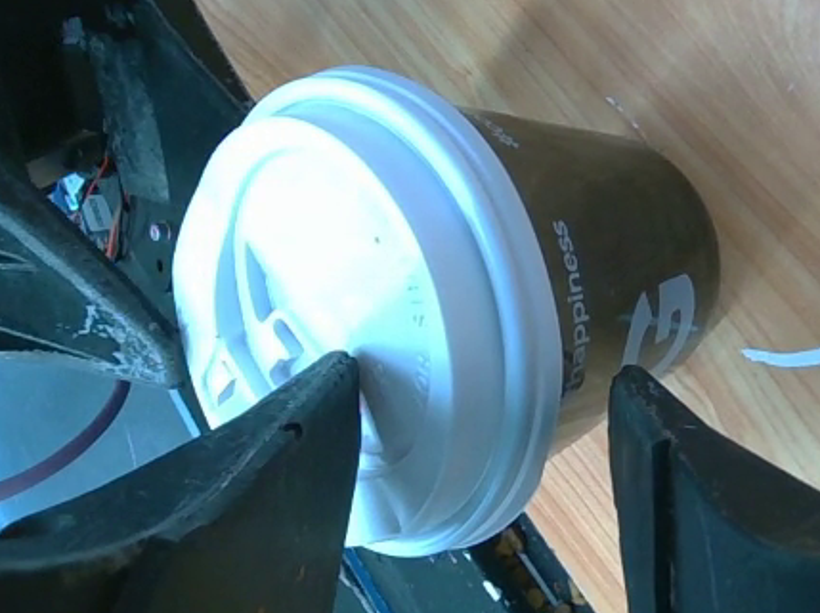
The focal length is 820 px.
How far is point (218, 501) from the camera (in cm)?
8.2
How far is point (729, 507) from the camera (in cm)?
7.9
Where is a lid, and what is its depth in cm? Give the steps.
Pixel: (354, 239)
Endpoints: (320, 74), (413, 554)
Span in the image = √((413 - 320)² + (554 - 74)²) = 489 px
True span ≈ 8.3 cm
Depth = focal length · true span / span in the image = 820 · 8.3 / 489 = 13.9 cm
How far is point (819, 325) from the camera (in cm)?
19.0
